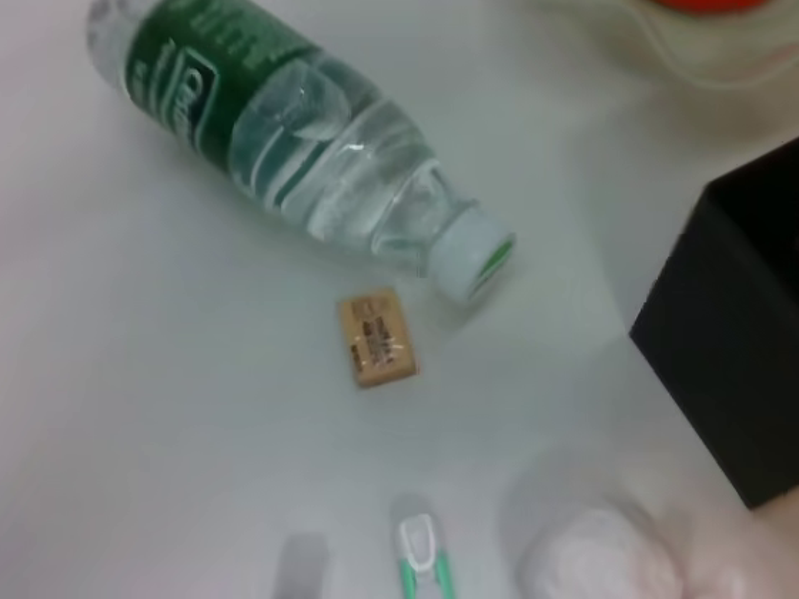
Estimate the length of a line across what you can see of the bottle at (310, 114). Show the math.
Actual size ≈ 5.8 cm
Opposite edges: (246, 194), (350, 67)
Apparent size = sqrt((350 - 246)^2 + (194 - 67)^2) = 164 px
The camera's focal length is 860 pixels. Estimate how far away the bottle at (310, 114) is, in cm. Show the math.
Depth = focal length * actual size / apparent size = 860 * 5.8 / 164 = 30.4 cm
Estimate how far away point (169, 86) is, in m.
0.309
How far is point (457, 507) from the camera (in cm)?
29.0
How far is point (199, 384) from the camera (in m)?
0.310
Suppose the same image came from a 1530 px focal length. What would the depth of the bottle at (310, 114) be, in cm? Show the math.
Depth = focal length * actual size / apparent size = 1530 * 5.8 / 164 = 54.1 cm
